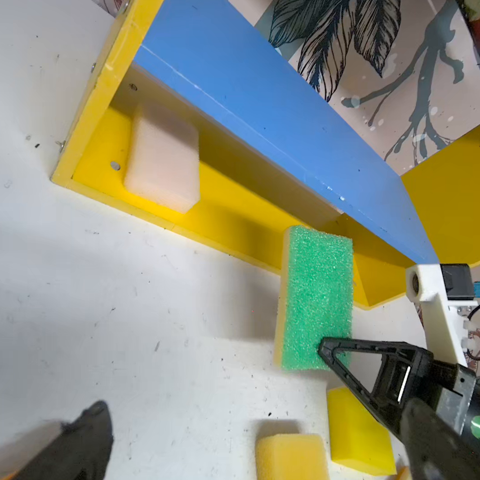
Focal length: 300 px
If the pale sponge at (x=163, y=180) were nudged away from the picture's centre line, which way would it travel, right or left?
left
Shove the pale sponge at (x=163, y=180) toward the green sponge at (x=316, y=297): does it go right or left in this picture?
right
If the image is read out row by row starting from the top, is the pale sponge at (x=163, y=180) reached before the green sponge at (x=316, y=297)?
yes
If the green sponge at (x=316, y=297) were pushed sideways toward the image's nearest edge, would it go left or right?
right
